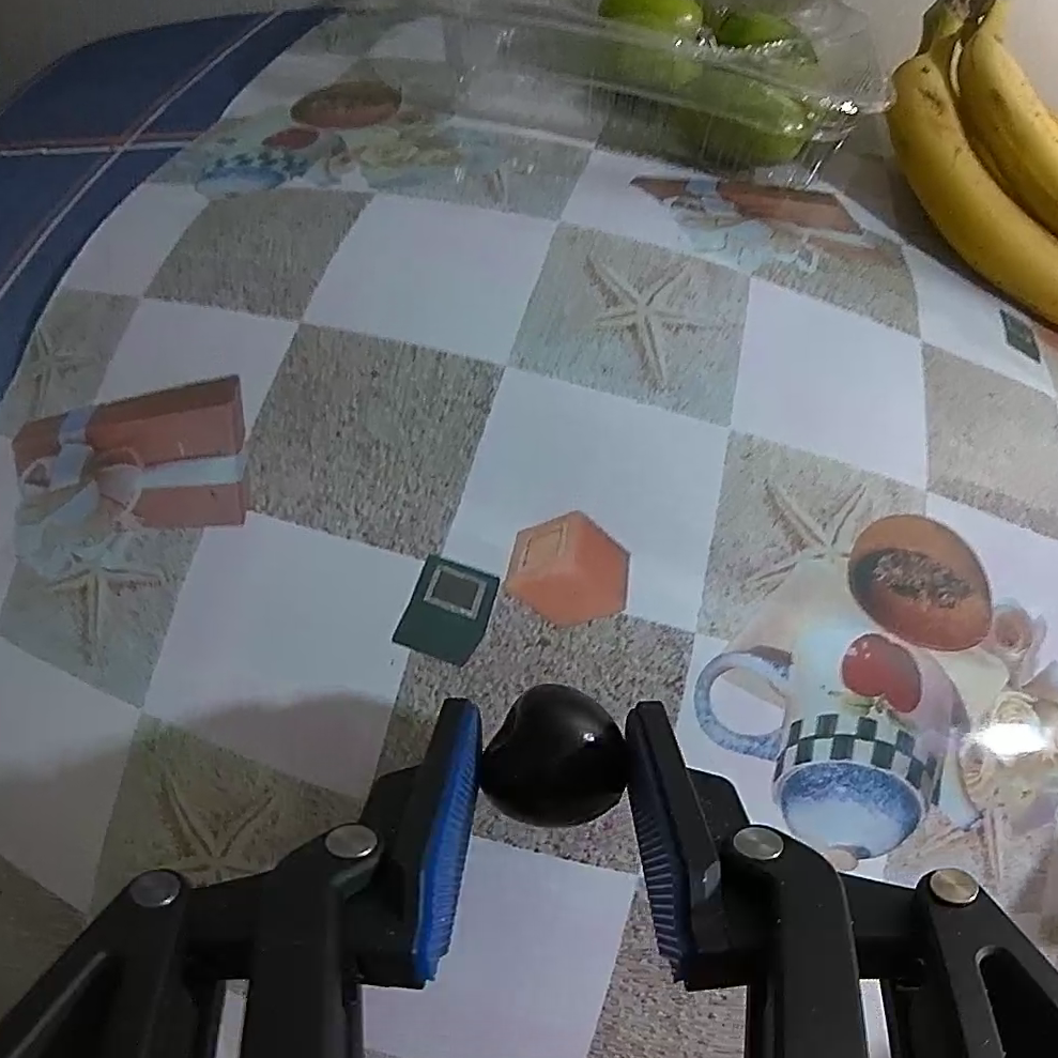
How broad is the small round black fruit at (554, 764)?
Roughly 2.4 cm.
